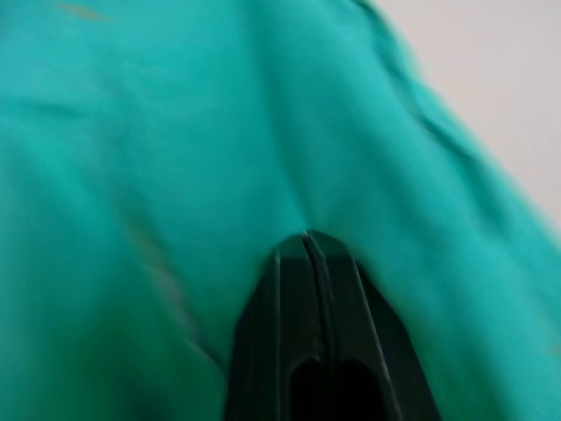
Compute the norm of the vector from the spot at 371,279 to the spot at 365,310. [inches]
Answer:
About 0.3 inches
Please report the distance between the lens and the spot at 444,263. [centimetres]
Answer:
About 7.4 centimetres
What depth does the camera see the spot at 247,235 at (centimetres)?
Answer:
About 9.4 centimetres
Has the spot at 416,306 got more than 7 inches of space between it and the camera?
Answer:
No
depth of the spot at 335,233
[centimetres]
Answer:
About 8.8 centimetres
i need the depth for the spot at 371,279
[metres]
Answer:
About 0.070 metres
